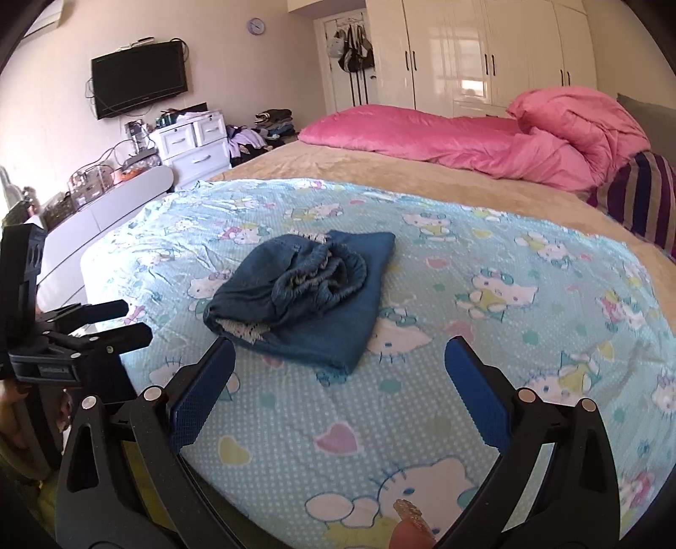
**Question:** Tell me whether point (441, 156) is closer to the camera than point (234, 161).
**Answer:** yes

**Question:** How far away does point (154, 403) sit from the point where this was shot, in millimeters? A rough figure will do.
**Answer:** around 56 millimeters

**Question:** Which sits in front relative to the camera, point (464, 136) or point (172, 455)?
**Answer:** point (172, 455)

**Question:** What is the distance between the camera and point (267, 361), in millimeters? A rough figure will do.
**Answer:** around 252 millimeters

